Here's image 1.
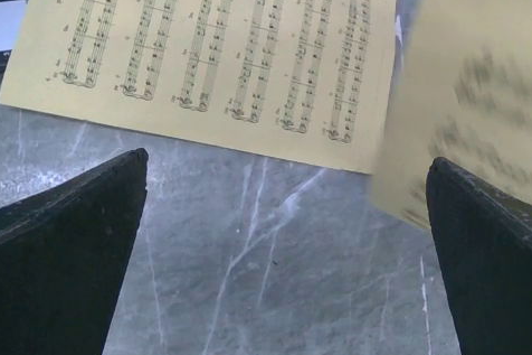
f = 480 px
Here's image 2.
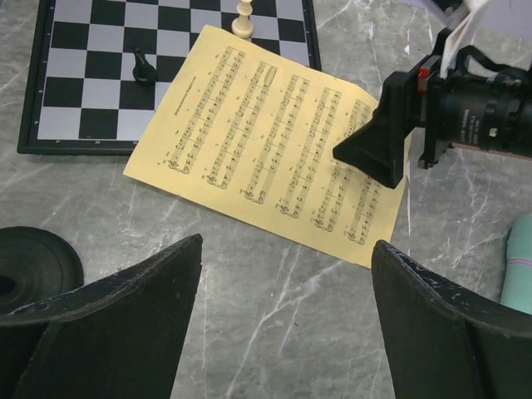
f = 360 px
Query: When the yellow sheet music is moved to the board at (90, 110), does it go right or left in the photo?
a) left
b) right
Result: a
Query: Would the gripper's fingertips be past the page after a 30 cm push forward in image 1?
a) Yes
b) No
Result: a
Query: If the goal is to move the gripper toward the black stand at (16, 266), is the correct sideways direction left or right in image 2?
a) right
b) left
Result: b
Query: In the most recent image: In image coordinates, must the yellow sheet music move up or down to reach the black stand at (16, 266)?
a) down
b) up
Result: a
